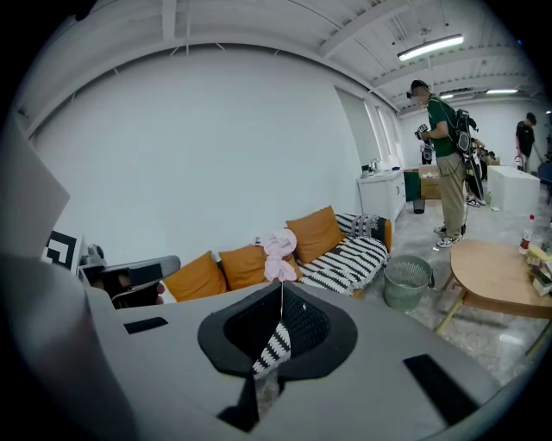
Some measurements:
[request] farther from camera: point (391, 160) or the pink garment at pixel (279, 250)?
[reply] point (391, 160)
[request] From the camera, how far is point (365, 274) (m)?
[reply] 0.737
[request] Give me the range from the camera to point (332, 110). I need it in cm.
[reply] 140.3
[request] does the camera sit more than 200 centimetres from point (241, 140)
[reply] no
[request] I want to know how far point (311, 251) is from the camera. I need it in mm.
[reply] 1031
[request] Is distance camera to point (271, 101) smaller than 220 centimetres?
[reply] yes
